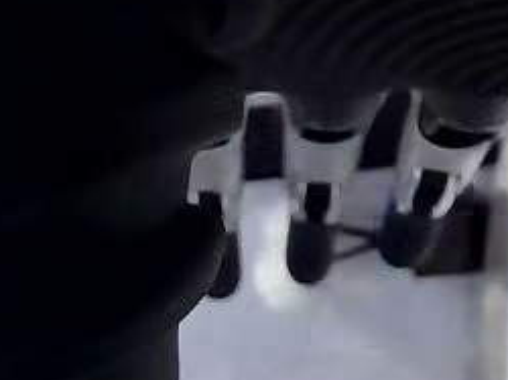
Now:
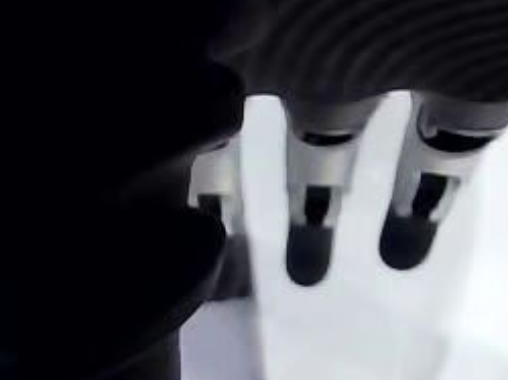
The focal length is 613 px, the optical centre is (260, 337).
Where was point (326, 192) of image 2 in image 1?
on the gripper
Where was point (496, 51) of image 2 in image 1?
on the gripper
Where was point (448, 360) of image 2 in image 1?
out of view
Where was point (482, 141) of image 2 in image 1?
on the gripper
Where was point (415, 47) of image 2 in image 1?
on the gripper
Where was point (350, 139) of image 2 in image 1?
on the gripper
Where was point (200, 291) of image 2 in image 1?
on the gripper
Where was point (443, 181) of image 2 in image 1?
on the gripper
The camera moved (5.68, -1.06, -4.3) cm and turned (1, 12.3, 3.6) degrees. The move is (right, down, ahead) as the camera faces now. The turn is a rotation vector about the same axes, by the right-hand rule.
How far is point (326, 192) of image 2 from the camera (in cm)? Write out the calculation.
In image 1: it moves with the camera, so can't triangulate
Estimated depth ≈ 16.0 cm
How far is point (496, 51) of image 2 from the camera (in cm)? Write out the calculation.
In image 1: it moves with the camera, so can't triangulate
Estimated depth ≈ 8.5 cm
